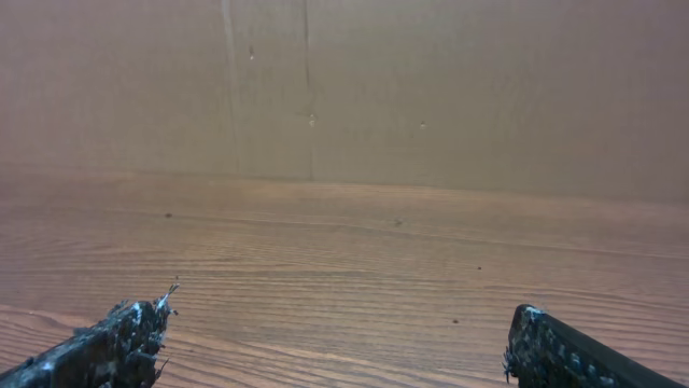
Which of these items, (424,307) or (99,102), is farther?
(99,102)

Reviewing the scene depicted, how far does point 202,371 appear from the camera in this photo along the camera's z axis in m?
0.29

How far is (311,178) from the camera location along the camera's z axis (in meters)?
0.66

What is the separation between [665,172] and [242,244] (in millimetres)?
647

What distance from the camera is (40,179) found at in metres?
0.70

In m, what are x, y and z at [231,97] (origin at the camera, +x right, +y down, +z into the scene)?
(-0.197, -0.170, 0.629)

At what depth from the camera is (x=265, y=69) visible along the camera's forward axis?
59.8 centimetres

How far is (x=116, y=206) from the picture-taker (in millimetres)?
579

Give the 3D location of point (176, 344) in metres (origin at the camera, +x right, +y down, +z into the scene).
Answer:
(-0.153, 0.140, 0.320)

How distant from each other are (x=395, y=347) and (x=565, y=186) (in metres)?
0.44

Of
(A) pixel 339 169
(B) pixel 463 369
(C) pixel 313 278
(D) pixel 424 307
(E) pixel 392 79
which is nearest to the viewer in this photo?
(B) pixel 463 369

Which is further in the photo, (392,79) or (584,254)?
(392,79)

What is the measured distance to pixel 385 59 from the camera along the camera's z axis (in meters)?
0.56

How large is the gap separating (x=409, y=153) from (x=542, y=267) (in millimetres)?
278

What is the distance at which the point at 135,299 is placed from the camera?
37.5 centimetres

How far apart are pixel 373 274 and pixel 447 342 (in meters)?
0.12

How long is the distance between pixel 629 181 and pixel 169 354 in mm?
679

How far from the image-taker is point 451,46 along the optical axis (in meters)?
0.53

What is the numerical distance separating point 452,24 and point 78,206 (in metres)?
0.67

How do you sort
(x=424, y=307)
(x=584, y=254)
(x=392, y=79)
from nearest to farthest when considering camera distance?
(x=424, y=307) → (x=584, y=254) → (x=392, y=79)

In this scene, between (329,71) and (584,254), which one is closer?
(584,254)

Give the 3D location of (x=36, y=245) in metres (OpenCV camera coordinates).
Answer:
(-0.422, 0.073, 0.478)

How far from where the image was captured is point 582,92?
51.8 centimetres

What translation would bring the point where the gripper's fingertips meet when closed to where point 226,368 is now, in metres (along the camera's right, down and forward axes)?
(-0.098, 0.115, 0.201)

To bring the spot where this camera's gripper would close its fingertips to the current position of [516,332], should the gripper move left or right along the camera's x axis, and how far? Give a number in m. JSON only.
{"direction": "right", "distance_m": 0.047}

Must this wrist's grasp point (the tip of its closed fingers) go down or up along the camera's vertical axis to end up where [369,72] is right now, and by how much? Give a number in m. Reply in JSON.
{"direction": "up", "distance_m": 0.229}

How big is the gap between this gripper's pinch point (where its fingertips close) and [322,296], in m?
0.29
